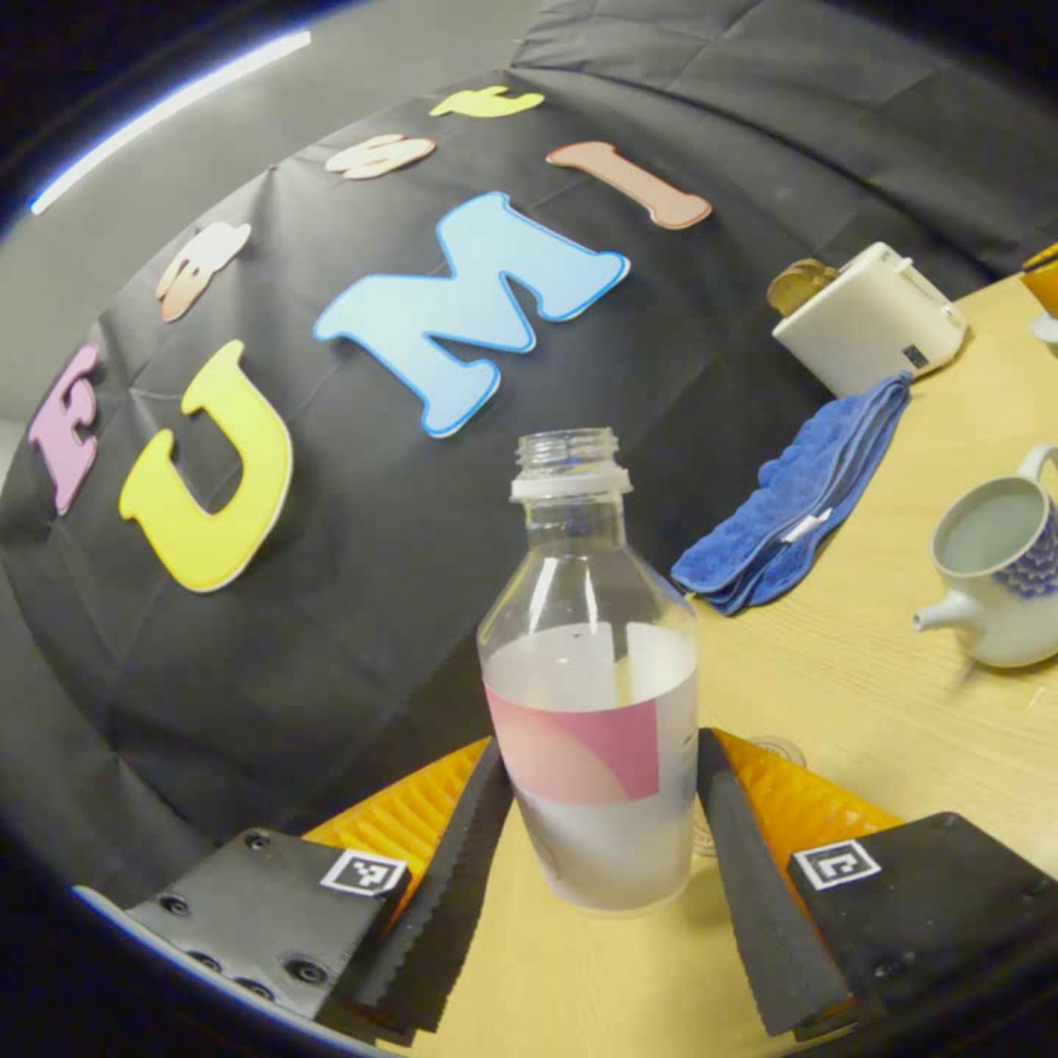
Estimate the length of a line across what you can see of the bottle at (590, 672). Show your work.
Physical size ~ 5.3 cm
Opposite edges: (484, 681), (695, 664)
Size in the image = sqrt((695 - 484)**2 + (681 - 664)**2) = 212 px
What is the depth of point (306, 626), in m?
0.517
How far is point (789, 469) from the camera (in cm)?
53.8
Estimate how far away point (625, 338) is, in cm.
55.2
